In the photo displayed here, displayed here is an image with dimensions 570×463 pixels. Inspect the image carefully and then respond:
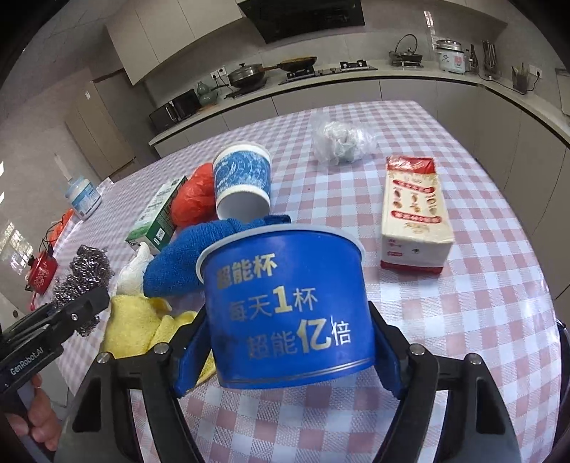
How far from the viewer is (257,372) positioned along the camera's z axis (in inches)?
2.55

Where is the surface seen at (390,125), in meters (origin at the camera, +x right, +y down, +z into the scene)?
(0.177, -0.182, 0.312)

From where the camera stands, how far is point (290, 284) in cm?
7.5

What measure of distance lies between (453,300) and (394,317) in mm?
47

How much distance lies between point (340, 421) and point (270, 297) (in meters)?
0.09

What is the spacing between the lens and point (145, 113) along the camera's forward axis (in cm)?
182.6

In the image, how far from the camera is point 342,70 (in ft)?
4.10

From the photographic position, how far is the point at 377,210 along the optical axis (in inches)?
7.60

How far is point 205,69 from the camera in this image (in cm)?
168.6

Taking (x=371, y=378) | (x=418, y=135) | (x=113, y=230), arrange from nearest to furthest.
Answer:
(x=371, y=378) → (x=418, y=135) → (x=113, y=230)

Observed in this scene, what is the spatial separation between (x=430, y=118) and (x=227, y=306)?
0.45 meters

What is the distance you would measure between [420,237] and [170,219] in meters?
0.29

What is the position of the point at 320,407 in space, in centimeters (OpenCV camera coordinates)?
(2.1, 10.4, 9.8)

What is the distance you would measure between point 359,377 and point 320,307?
7.4cm

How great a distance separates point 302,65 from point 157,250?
1780 mm

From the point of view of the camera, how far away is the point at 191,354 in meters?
0.07

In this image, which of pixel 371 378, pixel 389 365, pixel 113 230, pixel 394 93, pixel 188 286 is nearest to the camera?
pixel 389 365

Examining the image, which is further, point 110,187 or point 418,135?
point 110,187

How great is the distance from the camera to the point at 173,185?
0.30 m

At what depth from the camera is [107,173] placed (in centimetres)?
191.4

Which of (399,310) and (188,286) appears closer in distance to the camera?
(399,310)

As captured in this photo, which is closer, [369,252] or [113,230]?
[369,252]

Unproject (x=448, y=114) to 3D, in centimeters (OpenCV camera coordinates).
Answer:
(122.1, -91.2, 114.7)
